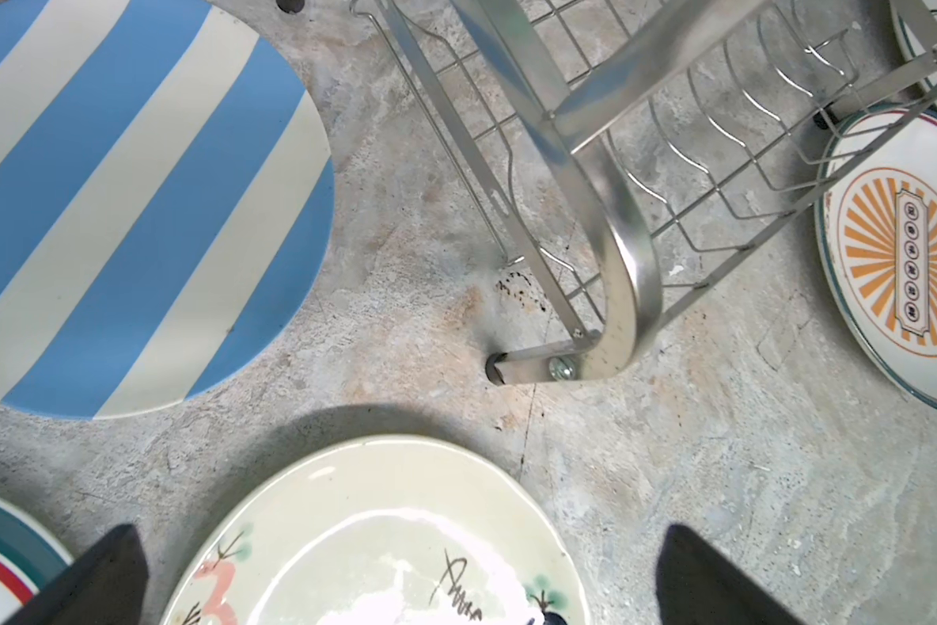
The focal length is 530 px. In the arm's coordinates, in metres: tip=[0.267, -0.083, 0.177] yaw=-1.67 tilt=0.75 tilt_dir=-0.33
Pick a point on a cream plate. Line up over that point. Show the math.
Cream plate: at (387, 581)
Going straight down, the gripper lands at: (321, 459)
Gap right in the image ≈ 0.033 m
Gap up in the image ≈ -0.052 m
Image right, in the arm's axes = (cos(yaw), sin(yaw)) = (cos(-1.67), sin(-1.67)) = (-0.099, -0.995)
Image up, in the arm's axes = (-sin(yaw), cos(yaw)) = (0.995, -0.099)
Move = gap right · image right + gap up · image up = 0.033 · (-0.099, -0.995) + (-0.052) · (0.995, -0.099) = (-0.055, -0.028) m
Goal = tip + move = (0.267, -0.083) + (-0.055, -0.028) = (0.212, -0.111) m
Distance to move = √((-0.055)² + (-0.028)²) = 0.062 m
Lined up before moving (within 0.02 m)? 0.062 ≥ 0.02, so no
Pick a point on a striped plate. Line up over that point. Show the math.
Striped plate: at (96, 175)
Going straight down, the gripper lands at: (321, 459)
Gap right in the image ≈ -0.111 m
Gap up in the image ≈ 0.123 m
Image right, in the arm's axes = (cos(yaw), sin(yaw)) = (cos(-1.67), sin(-1.67)) = (-0.099, -0.995)
Image up, in the arm's axes = (-sin(yaw), cos(yaw)) = (0.995, -0.099)
Move = gap right · image right + gap up · image up = -0.111 · (-0.099, -0.995) + 0.123 · (0.995, -0.099) = (0.133, 0.098) m
Goal = tip + move = (0.267, -0.083) + (0.133, 0.098) = (0.400, 0.015) m
Distance to move = √(0.133² + 0.098²) = 0.165 m
Lined up before moving (within 0.02 m)? 0.165 ≥ 0.02, so no
